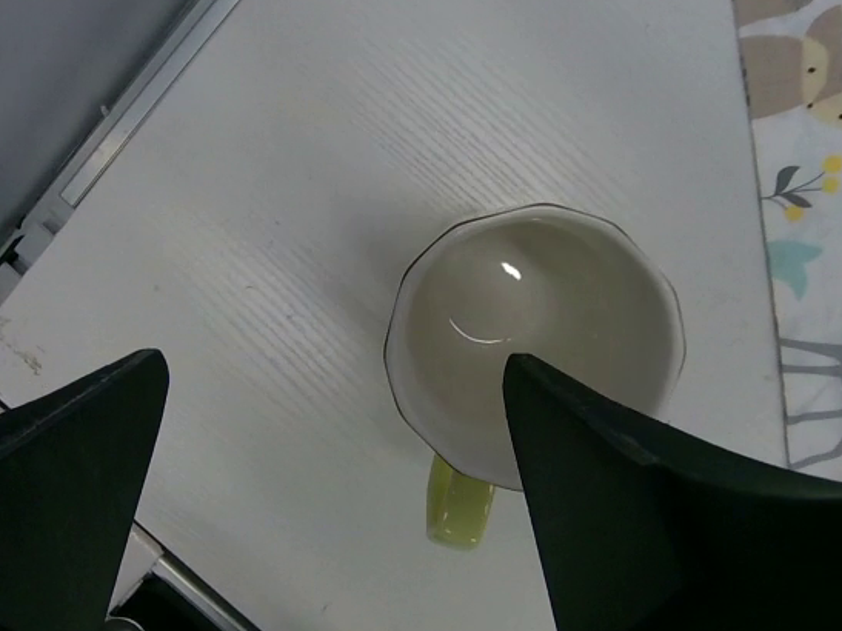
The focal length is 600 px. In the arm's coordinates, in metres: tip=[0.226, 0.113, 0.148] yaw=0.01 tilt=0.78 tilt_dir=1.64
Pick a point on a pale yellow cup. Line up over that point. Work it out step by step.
Pale yellow cup: pixel (545, 280)
Spot straight below the gripper: (363, 301)
Error right in the picture ≈ 0.079 m
Error up in the picture ≈ 0.012 m
Picture right, in the arm's axes = (cos(yaw), sin(yaw)) = (cos(0.01), sin(0.01)) = (1.000, 0.010)
Picture up, in the arm's axes = (-sin(yaw), cos(yaw)) = (-0.010, 1.000)
Move = error right × picture right + error up × picture up = 0.079 × (1.000, 0.010) + 0.012 × (-0.010, 1.000) = (0.079, 0.013) m
Goal = tip + move = (0.226, 0.113) + (0.079, 0.013) = (0.305, 0.126) m
Distance to move = √(0.079² + 0.013²) = 0.080 m
Lined up before the move (within 0.02 m)? 0.080 ≥ 0.02, so no
